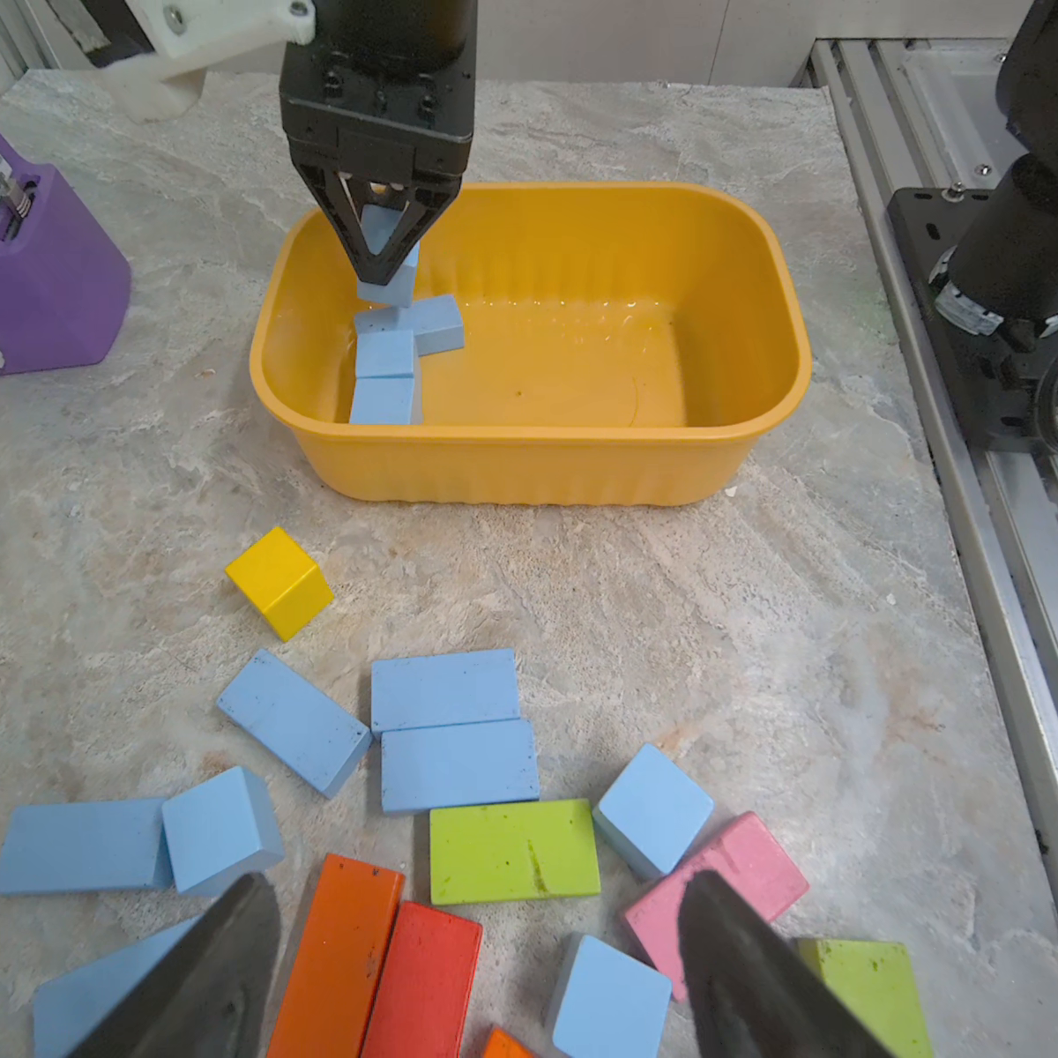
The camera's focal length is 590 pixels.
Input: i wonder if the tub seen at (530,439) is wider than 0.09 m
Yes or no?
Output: Yes
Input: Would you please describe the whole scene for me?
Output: A robot gripper reaches into a yellow plastic bin on a grey, stone-patterned surface, and the bin holds several light blue blocks. More blocks in blue, green, red, orange, pink and yellow are scattered in front of it. A purple holder stands on the left, and black robot parts and metal rails are on the right.
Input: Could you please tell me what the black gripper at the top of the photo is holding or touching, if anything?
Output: A light blue block
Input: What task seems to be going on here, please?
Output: A robot seems to be sorting the light blue blocks into the yellow bin.
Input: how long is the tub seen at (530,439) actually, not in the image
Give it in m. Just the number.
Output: 0.234
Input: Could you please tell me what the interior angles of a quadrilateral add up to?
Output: The interior angles of a quadrilateral add up to 360 degrees.
